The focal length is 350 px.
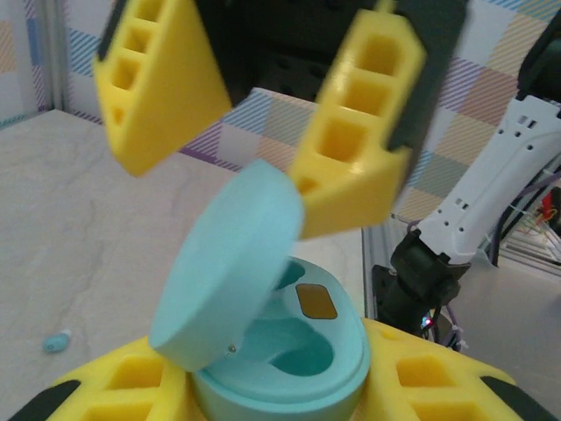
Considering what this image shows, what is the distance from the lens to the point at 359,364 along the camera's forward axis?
64mm

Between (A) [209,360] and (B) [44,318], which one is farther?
(B) [44,318]

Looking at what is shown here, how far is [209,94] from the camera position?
139mm

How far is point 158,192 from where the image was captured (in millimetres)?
610

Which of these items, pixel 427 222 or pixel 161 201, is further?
pixel 161 201

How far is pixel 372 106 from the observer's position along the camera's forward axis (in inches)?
3.48

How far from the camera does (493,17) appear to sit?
568mm

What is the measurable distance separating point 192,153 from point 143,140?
712 millimetres

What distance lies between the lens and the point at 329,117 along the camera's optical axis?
8.5 cm

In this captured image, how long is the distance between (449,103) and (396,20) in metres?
0.66

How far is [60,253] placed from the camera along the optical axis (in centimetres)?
44.8

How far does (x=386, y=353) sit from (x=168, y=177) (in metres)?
0.64

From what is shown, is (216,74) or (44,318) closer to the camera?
(216,74)

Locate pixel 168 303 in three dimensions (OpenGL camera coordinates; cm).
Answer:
(-2.1, -1.8, -6.9)

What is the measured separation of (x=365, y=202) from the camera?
89 mm

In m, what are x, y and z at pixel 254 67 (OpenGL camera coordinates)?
(-0.010, 0.067, -0.158)

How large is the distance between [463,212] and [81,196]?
0.55 m
